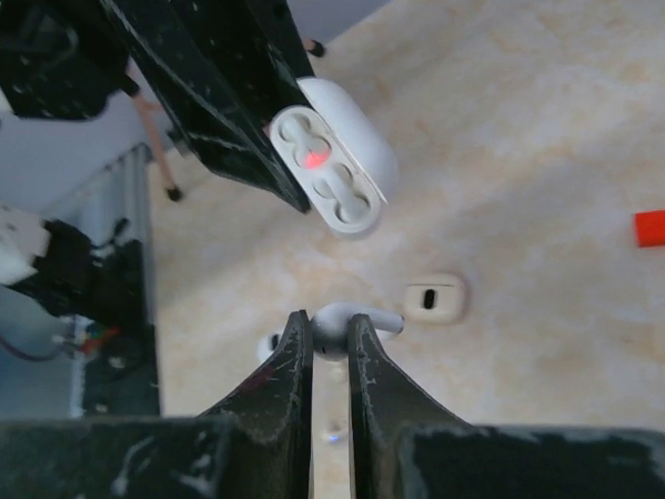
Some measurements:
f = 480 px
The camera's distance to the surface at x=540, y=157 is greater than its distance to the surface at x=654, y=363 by 12.1 cm.
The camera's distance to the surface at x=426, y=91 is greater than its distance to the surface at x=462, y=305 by 14.6 cm.
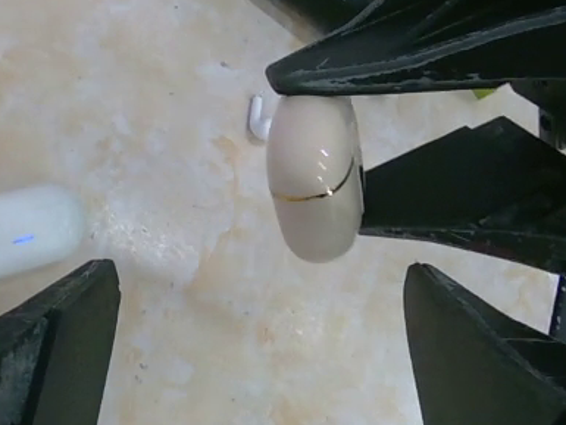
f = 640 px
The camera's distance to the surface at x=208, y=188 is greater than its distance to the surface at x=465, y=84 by 21.8 cm.
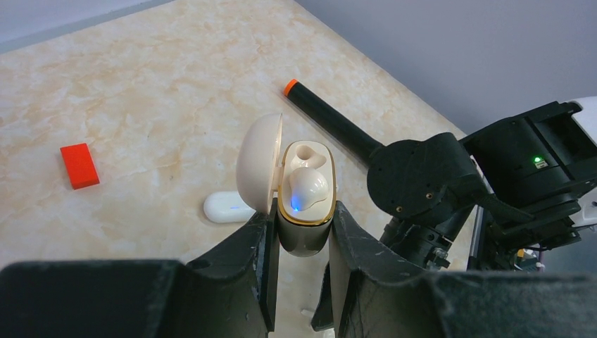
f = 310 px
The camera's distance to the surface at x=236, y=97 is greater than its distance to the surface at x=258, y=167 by 38.6 cm.
